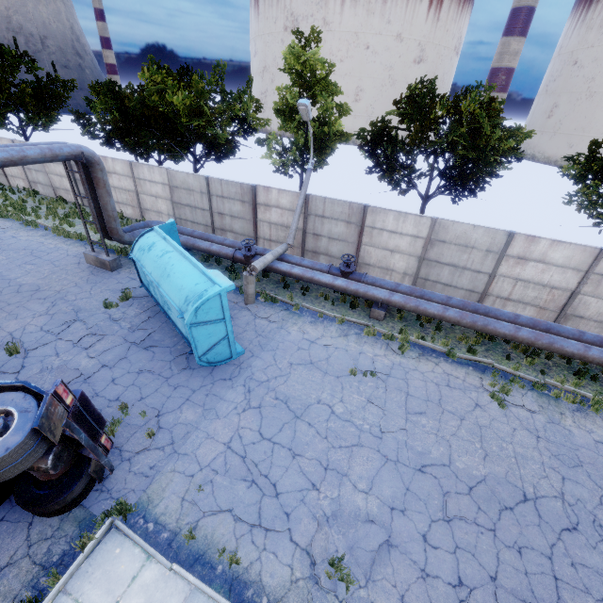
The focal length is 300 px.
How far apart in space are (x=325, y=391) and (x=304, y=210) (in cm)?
914

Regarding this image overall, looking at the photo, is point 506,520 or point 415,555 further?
point 506,520

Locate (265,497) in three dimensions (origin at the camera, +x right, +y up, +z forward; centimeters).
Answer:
(-80, -431, 664)

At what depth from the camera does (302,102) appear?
464 inches

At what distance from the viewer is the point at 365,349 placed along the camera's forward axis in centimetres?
1101

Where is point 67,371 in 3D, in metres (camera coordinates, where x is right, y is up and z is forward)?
(-7.01, -2.10, 9.03)

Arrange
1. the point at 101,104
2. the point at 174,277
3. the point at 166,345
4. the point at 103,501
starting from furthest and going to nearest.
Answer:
the point at 101,104, the point at 166,345, the point at 174,277, the point at 103,501

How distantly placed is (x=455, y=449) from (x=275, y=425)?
479cm

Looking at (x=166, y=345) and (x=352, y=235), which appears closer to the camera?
(x=166, y=345)

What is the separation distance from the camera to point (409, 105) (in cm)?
1552

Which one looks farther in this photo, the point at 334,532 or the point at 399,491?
the point at 399,491

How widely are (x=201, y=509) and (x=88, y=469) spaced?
2492 millimetres

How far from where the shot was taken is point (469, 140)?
1445cm

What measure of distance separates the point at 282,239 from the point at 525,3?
211ft

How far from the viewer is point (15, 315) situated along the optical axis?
36.8ft

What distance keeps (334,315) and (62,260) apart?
1366 cm

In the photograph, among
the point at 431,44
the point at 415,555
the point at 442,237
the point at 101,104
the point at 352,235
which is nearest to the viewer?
the point at 415,555

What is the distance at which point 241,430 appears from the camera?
7.96m

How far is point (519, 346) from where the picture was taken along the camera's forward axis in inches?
453

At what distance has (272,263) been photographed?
44.5 feet

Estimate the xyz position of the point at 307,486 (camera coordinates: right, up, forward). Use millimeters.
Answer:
(140, -4236, 6898)

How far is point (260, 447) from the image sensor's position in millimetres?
7609

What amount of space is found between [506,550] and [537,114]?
311ft
